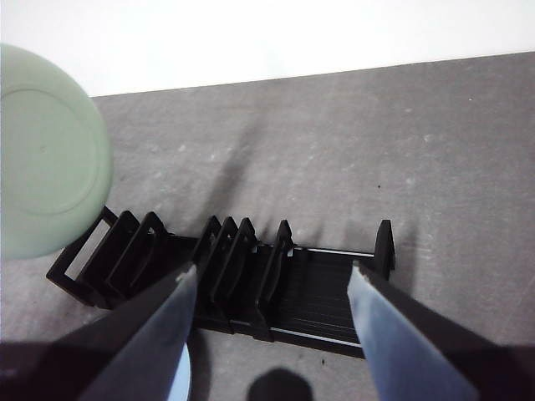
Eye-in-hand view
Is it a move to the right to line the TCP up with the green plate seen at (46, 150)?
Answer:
Nope
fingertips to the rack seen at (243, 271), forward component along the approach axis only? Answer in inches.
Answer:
10.9 inches.
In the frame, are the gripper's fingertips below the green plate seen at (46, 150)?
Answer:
Yep.
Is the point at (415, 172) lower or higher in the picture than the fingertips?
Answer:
In the picture, the point at (415, 172) appears higher than the fingertips.
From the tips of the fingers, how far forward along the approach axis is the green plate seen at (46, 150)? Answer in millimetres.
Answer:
The green plate seen at (46, 150): 226 millimetres.
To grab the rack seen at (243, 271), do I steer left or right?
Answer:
Left, judging by the image.
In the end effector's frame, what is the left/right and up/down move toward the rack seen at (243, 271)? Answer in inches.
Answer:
It's 1.4 inches left and 6.8 inches down.
